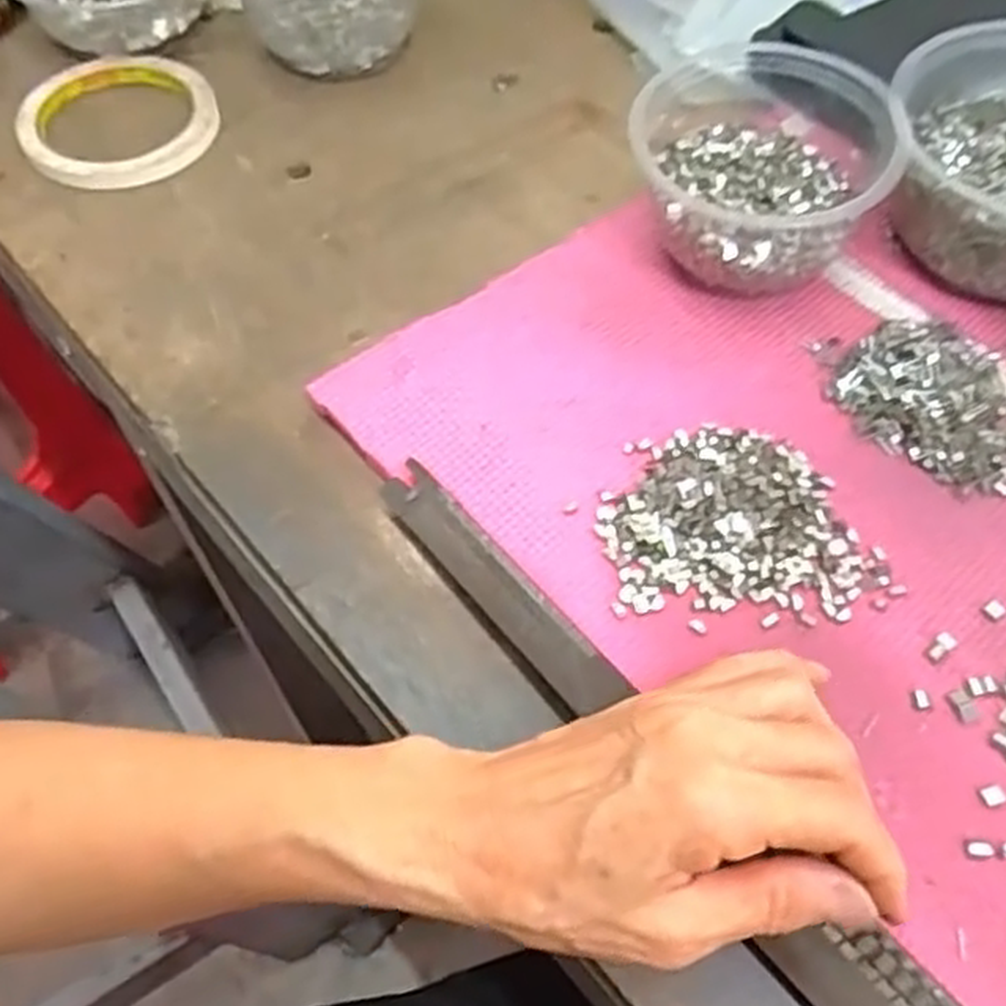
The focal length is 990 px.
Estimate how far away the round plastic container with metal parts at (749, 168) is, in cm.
45.1
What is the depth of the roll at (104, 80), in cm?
52.0
